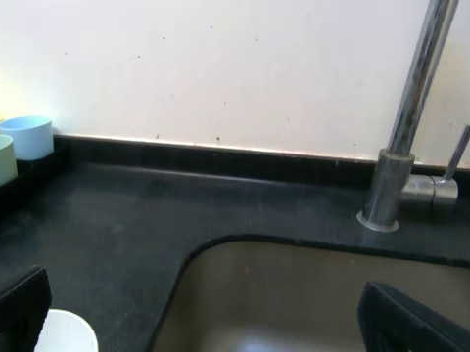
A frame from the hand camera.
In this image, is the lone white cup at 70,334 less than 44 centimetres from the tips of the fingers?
Yes.

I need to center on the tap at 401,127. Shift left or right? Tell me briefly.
It's right for the tap at 401,127.

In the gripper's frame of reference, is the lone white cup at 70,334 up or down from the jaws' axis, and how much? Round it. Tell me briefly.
The gripper should go 14 centimetres down.

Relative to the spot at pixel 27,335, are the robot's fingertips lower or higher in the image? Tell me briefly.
The robot's fingertips are higher in the image.

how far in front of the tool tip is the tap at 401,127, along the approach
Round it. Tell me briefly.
Approximately 26 centimetres.

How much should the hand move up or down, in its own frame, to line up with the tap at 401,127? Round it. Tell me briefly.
You'd move 4 centimetres down.

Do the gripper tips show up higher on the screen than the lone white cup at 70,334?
Yes.

